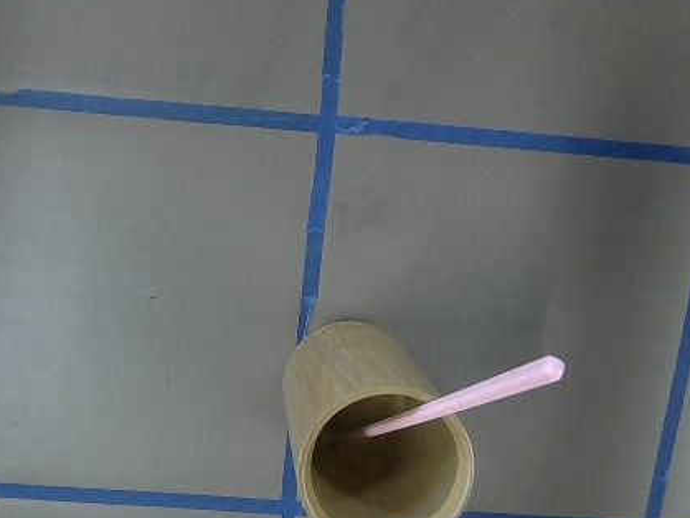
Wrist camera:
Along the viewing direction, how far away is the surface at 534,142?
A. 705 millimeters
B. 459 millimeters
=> B.
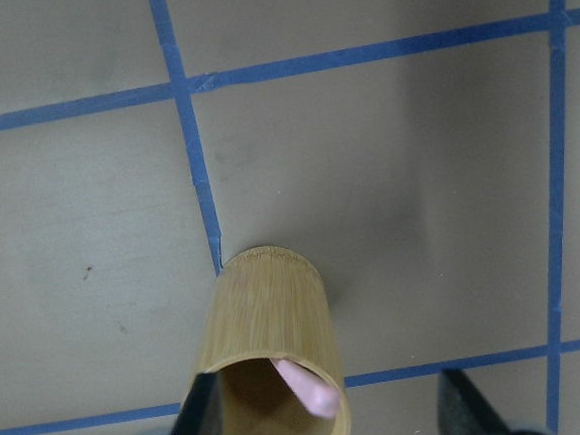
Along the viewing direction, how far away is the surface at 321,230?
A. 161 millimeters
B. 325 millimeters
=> B.
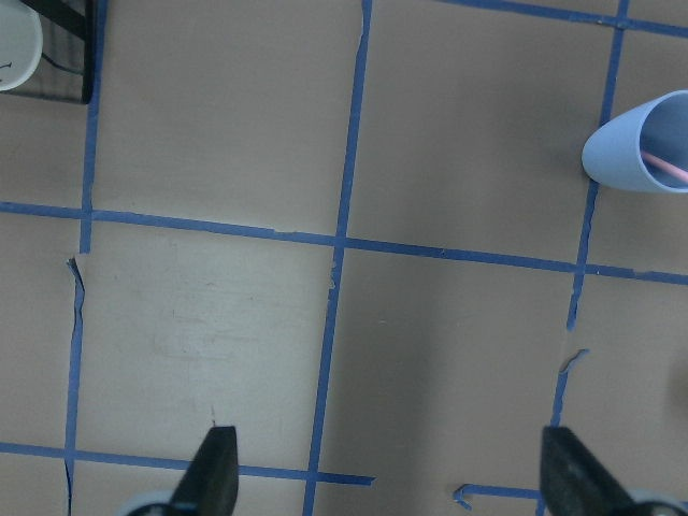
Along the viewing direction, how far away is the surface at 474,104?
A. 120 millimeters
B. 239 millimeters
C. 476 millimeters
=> C.
